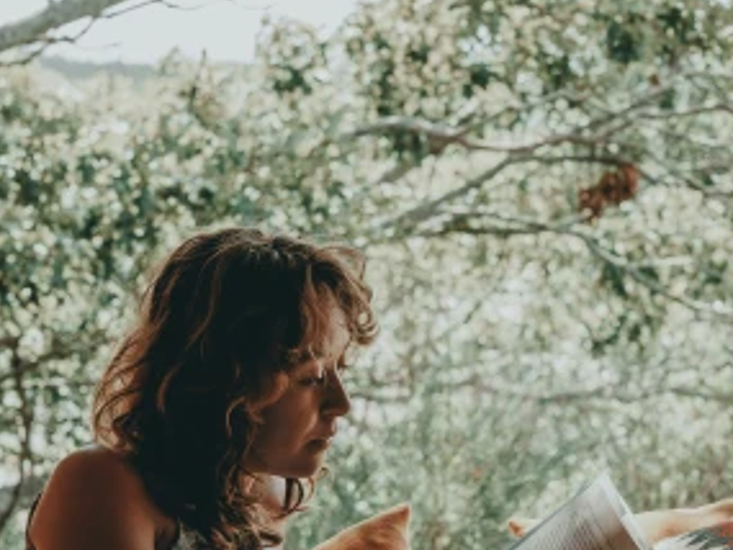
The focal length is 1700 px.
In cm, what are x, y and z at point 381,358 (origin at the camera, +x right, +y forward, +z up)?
(5, 504, -25)

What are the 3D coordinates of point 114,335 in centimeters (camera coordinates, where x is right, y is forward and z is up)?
(-72, 501, -18)

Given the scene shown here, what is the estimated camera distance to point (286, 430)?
2.46m

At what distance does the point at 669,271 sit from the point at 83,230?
67.1 inches

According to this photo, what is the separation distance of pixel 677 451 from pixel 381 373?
0.90 metres

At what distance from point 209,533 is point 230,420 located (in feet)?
0.52

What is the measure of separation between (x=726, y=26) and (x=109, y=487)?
10.4 ft

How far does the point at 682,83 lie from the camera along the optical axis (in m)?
4.97

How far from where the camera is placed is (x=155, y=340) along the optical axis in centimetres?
246

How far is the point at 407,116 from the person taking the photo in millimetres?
5022

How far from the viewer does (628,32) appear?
4.94 meters

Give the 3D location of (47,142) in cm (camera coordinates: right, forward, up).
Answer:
(-90, 502, 38)

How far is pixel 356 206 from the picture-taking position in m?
5.03

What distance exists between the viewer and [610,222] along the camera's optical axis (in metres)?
5.05

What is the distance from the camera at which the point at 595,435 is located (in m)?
4.98

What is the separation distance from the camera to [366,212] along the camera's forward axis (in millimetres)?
5041

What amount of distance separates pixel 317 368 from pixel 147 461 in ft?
0.90

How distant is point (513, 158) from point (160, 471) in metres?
2.83
